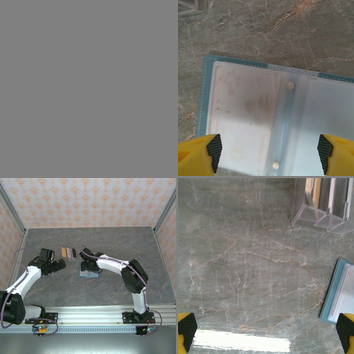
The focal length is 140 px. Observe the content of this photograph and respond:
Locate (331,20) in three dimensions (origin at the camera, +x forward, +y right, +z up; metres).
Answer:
(0.111, 0.052, 0.054)

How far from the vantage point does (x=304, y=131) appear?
0.118m

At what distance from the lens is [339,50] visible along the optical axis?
112mm

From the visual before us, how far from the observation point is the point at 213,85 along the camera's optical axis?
0.442 ft

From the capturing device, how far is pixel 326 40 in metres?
0.113

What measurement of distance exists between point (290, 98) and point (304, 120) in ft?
0.068

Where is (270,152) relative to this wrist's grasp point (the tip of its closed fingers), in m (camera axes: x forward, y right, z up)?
(0.029, 0.001, -0.021)

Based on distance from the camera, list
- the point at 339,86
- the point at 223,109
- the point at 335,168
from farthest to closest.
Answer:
the point at 223,109
the point at 339,86
the point at 335,168

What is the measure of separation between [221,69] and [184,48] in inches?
1.70

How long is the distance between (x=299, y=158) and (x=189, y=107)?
114 mm

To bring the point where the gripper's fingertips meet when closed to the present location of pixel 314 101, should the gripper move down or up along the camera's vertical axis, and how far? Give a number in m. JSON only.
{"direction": "up", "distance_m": 0.024}

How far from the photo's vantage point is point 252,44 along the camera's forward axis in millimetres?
125

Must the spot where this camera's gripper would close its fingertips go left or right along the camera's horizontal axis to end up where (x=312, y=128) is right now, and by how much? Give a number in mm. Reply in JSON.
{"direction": "right", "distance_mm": 35}

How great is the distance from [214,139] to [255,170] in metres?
0.068

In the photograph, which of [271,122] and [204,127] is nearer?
[271,122]

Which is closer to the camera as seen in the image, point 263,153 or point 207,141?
point 207,141

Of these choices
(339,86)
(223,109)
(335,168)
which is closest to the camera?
(335,168)

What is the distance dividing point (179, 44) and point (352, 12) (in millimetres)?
153

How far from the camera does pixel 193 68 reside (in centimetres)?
13.8

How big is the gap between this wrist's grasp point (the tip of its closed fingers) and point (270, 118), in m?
0.030

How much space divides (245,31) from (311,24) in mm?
56

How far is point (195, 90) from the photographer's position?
0.140 m

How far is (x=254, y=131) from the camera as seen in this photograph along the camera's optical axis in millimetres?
124

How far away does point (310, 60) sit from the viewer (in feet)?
0.385

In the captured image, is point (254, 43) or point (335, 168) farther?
point (254, 43)

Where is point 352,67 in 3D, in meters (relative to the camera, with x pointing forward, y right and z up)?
(0.112, 0.069, 0.017)

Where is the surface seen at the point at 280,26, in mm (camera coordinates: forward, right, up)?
(118, 12, 52)
